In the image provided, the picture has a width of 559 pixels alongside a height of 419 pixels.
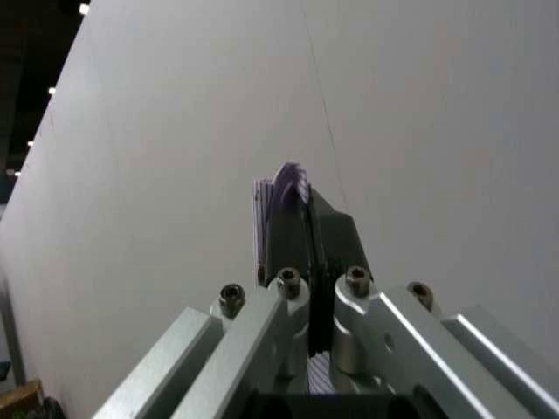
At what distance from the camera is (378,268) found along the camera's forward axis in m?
0.590

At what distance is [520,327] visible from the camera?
1.520 ft

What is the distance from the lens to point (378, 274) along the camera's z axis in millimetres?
587

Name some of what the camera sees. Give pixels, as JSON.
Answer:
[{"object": "fabric", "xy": [281, 194]}]
